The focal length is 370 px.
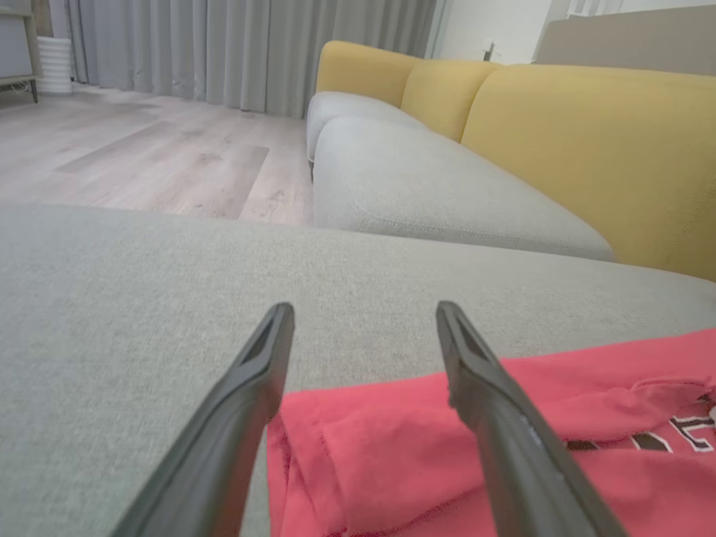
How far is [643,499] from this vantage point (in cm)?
15.8

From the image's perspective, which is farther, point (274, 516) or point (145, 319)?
point (145, 319)

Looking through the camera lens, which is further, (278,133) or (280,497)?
(278,133)

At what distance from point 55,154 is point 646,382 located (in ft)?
6.60

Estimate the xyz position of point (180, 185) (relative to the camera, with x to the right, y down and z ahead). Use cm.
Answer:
(-70.5, -33.0, 146.5)

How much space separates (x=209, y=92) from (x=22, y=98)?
4.474 feet

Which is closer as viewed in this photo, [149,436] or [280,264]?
[149,436]

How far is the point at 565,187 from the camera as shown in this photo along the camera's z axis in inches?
36.73

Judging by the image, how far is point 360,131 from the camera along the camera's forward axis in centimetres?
112.4

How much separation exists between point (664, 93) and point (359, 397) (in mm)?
920

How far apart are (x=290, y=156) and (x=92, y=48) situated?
2.29 m

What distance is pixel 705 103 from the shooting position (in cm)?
63.3

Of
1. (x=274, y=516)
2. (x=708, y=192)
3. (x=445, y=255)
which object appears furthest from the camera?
(x=708, y=192)

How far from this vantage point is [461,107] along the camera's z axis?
163.8 cm

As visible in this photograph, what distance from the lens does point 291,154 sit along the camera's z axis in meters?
2.25

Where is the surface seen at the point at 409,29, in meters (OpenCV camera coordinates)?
(0.451, -2.113, 3.266)

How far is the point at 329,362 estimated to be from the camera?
0.22 m

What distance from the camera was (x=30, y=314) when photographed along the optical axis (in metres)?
0.21

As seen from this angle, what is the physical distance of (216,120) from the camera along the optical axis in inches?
105.97

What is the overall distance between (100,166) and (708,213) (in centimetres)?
190.2

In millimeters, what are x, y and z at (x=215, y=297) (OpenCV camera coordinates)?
(-101, 21, 257)

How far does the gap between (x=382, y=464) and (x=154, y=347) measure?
5.87 inches

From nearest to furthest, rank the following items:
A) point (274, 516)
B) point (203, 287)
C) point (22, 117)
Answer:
point (274, 516) < point (203, 287) < point (22, 117)
